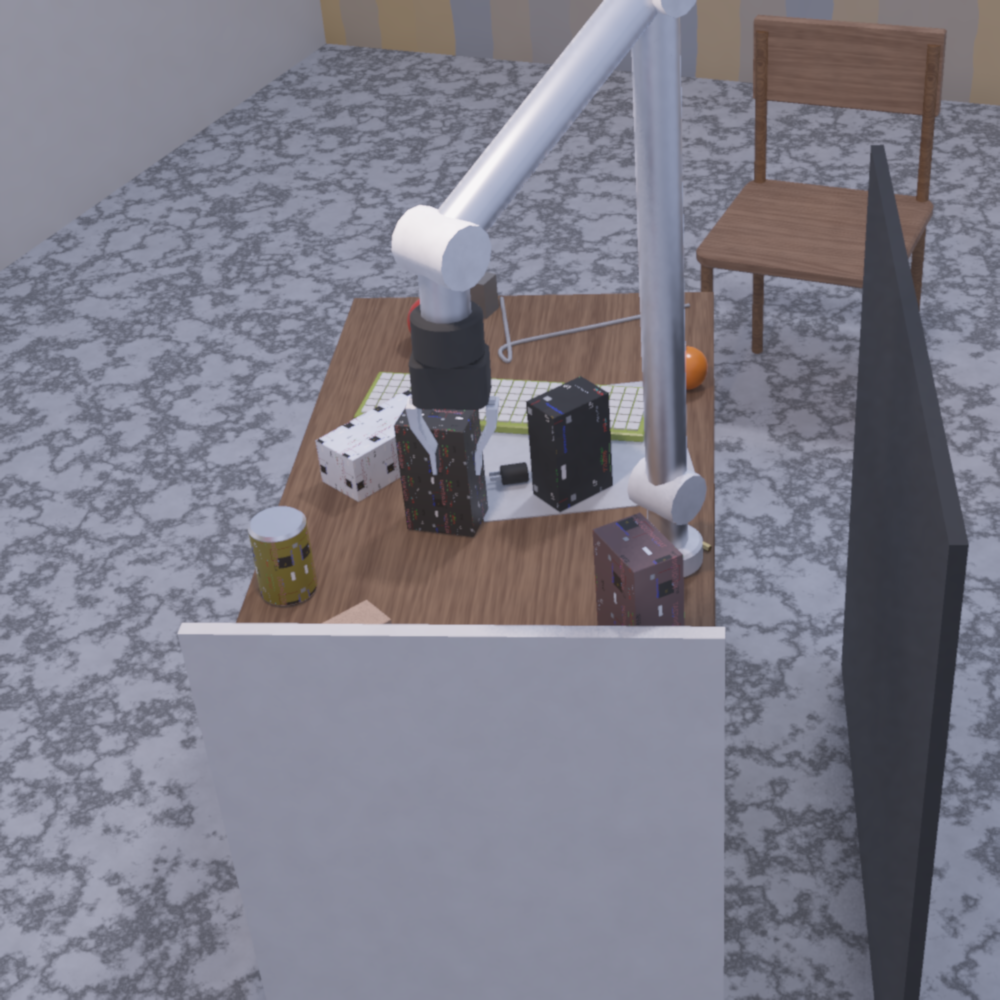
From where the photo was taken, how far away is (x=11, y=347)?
445.1cm

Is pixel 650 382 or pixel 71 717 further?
pixel 71 717

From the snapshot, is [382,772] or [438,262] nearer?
[438,262]

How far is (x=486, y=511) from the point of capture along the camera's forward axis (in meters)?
2.243

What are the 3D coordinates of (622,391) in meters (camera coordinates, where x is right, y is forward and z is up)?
(0.181, 2.443, 0.161)

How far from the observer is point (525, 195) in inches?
196.69

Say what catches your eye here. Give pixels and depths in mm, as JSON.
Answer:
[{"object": "box", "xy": [637, 575], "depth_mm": 1836}]

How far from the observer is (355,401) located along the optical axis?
8.246 feet

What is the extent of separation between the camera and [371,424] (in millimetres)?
2324

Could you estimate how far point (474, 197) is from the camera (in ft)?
5.294

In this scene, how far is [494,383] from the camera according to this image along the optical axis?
8.166 ft

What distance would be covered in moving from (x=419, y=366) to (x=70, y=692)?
6.026 feet

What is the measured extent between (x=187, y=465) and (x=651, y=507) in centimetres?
207.4

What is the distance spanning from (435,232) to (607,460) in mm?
712

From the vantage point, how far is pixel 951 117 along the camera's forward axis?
523.3cm

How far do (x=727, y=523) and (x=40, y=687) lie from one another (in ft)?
4.808

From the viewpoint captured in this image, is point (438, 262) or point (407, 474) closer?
point (438, 262)

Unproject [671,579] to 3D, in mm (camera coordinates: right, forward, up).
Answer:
(194, 1864, -90)
